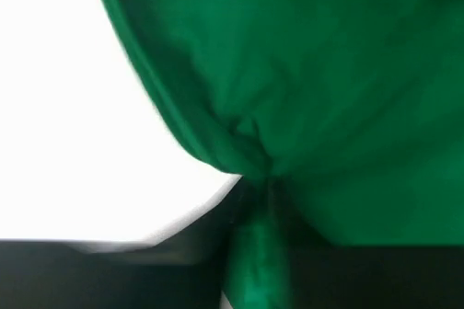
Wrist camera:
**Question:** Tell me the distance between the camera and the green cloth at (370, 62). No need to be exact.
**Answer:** 13 cm

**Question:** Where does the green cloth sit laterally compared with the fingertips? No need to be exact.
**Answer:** 4 cm right

